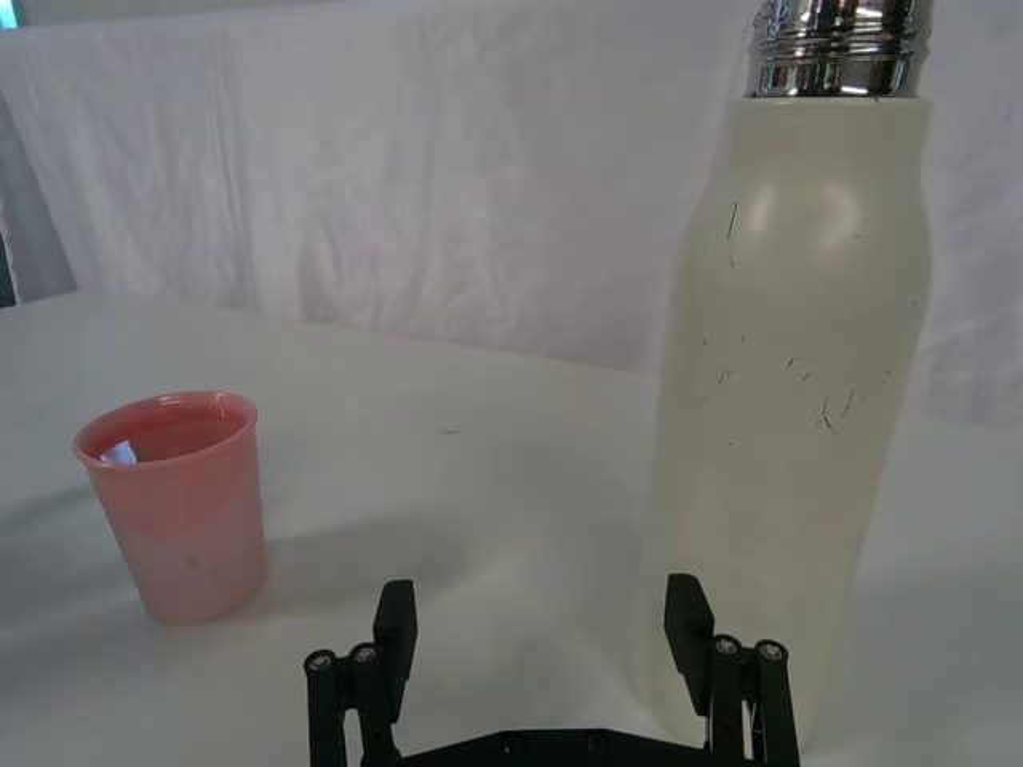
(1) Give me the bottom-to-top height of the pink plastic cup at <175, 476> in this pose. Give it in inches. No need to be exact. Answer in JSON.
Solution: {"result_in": 3}
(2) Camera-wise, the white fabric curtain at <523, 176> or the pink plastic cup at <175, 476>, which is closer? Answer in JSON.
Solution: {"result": "pink plastic cup"}
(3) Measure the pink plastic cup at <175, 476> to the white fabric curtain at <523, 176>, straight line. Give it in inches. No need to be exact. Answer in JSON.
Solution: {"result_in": 17}
